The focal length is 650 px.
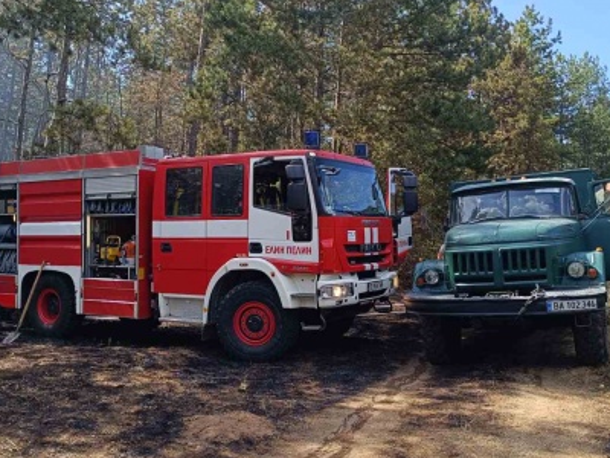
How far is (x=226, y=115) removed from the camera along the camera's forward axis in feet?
63.5

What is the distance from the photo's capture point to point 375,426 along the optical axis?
19.2 feet

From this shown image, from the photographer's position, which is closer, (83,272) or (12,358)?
(12,358)

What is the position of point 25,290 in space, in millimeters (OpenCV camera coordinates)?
(-4785, 1057, 11079)

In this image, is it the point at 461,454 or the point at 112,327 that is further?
the point at 112,327

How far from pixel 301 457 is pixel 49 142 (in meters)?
14.6

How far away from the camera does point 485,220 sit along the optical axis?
859 centimetres

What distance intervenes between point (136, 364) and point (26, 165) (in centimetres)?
464

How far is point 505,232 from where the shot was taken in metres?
7.86

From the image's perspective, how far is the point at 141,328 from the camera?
471 inches

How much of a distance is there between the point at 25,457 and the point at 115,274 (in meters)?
5.35

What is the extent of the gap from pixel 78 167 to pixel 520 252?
679cm

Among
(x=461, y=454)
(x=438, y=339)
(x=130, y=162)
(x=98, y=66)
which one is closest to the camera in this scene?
(x=461, y=454)

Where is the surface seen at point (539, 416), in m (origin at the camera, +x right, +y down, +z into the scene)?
(2.17, 1.73, 6.00)

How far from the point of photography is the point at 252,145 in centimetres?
1928

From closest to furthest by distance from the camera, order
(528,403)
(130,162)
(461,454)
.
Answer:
(461,454) → (528,403) → (130,162)

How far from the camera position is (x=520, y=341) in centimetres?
964

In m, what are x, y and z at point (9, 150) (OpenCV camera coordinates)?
(-24.24, -6.44, 53.39)

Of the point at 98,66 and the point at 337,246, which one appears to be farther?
the point at 98,66

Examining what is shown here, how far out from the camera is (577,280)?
7402 mm

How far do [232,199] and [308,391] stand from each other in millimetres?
2918

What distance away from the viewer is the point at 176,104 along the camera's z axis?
1340 inches

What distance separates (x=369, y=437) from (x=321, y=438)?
416 millimetres
